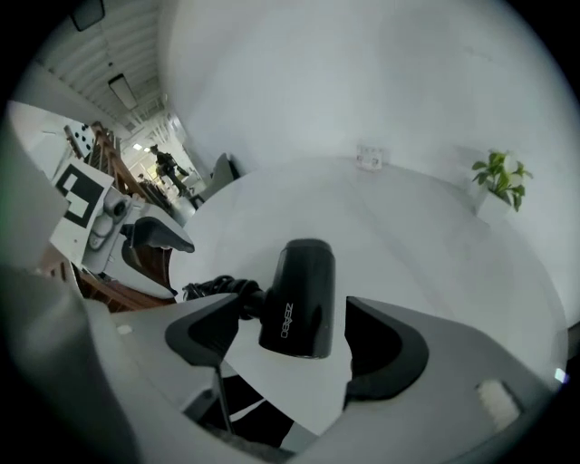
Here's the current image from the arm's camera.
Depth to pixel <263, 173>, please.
49.3 cm.
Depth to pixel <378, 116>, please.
25.5 cm.
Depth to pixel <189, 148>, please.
195.0 cm.
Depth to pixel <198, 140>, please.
137.3 cm.
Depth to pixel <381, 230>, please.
22.8 cm.
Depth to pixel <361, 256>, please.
21.1 cm.
